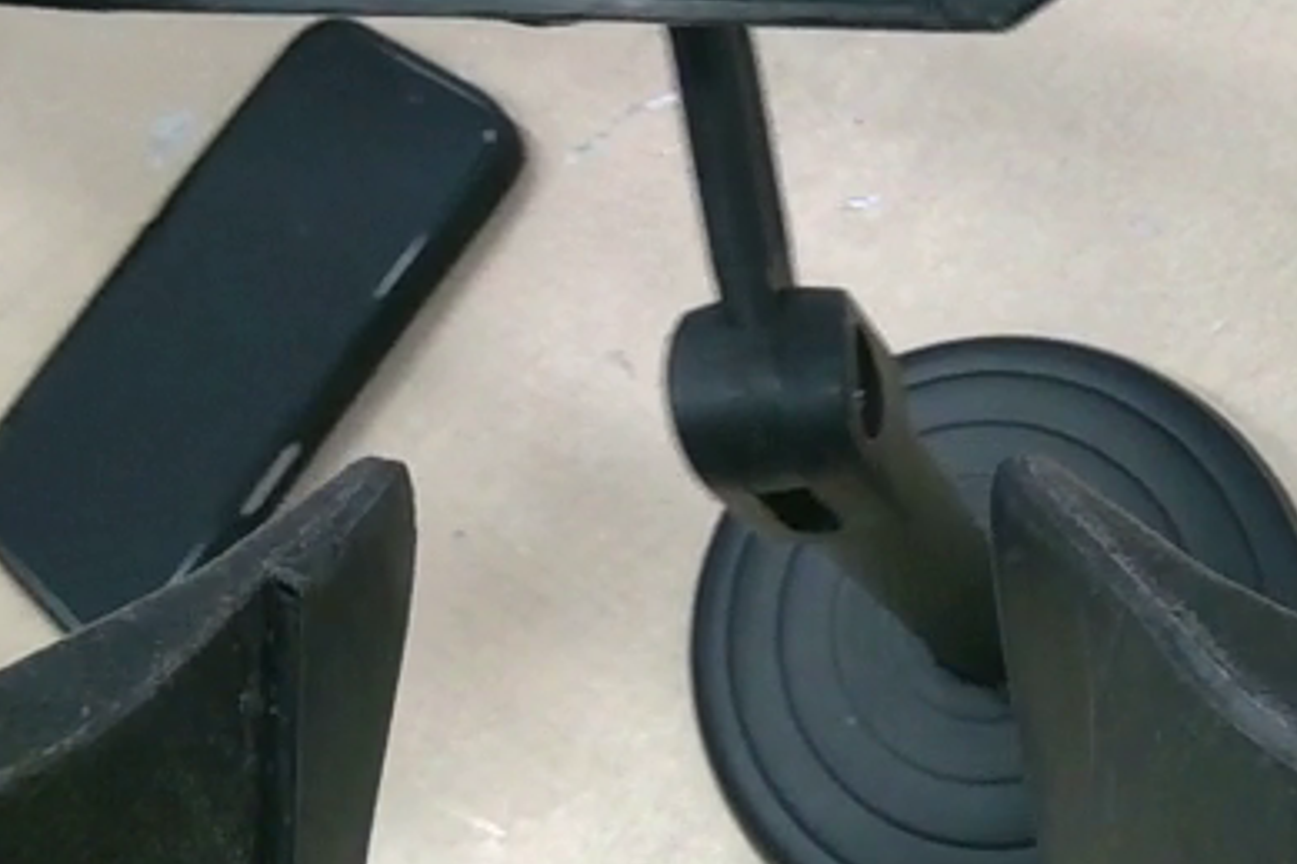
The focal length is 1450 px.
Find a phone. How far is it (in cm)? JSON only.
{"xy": [251, 308], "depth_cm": 33.0}
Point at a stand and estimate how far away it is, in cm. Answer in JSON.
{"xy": [851, 442], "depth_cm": 12.9}
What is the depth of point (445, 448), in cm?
31.4
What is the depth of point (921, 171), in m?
0.301
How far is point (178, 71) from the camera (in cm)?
38.0
